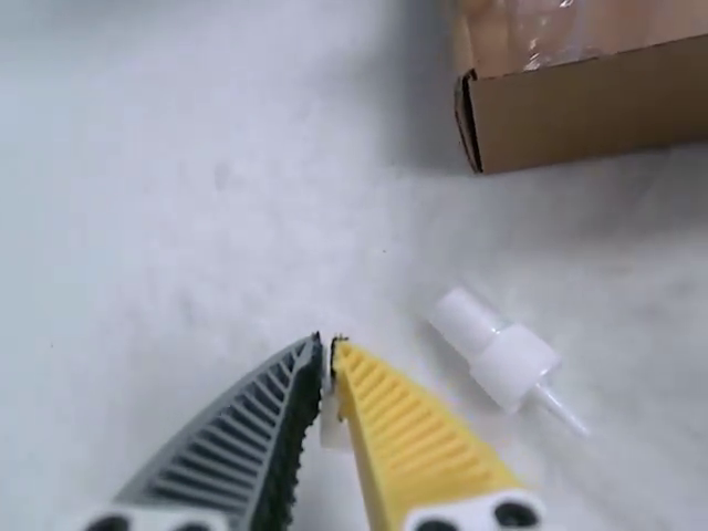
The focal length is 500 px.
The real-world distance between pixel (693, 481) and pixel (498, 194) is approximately 11 cm.
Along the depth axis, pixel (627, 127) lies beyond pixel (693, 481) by 3 cm.
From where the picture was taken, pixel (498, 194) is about 18 cm away.
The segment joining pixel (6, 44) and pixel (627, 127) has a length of 41 cm.
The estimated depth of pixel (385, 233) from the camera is 19 cm.
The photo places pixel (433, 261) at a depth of 18 cm.
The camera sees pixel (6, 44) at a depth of 36 cm.
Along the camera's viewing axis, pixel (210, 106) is 26 cm out.
